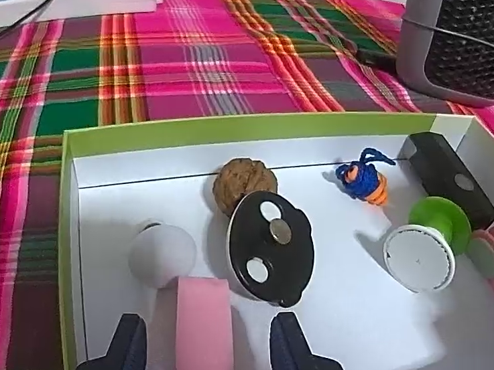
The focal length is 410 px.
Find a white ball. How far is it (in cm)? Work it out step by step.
Location: (161, 253)
Edge pixels: (131, 271), (192, 238)
Size in the image = sqrt((192 - 131)^2 + (271 - 238)^2) = 69 px
Physical size ≈ 2.6 cm
Distance from the camera = focal length * physical size / size in the image = 410 * 2.6 / 69 = 15.4 cm
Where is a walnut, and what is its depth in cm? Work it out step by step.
Location: (244, 178)
Edge pixels: (213, 198), (268, 168)
Size in the image = sqrt((268 - 213)^2 + (198 - 168)^2) = 63 px
Physical size ≈ 2.7 cm
Distance from the camera = focal length * physical size / size in the image = 410 * 2.7 / 63 = 17.6 cm
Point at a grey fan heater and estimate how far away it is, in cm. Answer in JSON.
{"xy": [464, 27], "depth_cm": 24.2}
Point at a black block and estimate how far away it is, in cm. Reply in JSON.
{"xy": [447, 176], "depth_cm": 19.3}
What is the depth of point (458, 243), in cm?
16.3
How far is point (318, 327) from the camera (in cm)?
15.5
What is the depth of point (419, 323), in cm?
15.8
